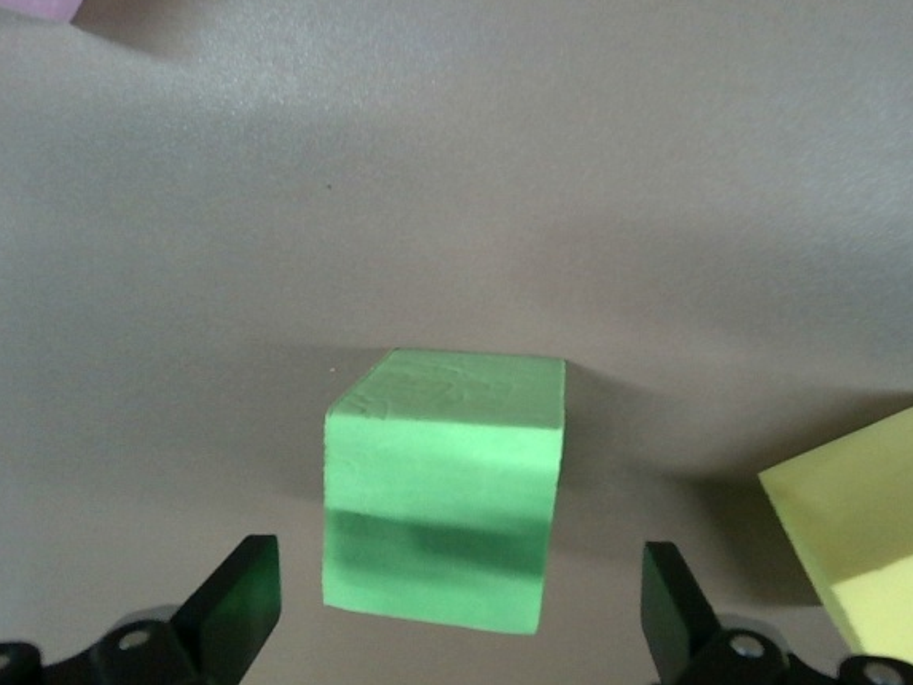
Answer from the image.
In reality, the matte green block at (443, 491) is 6 centimeters wide.
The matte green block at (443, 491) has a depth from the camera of 15 centimeters.
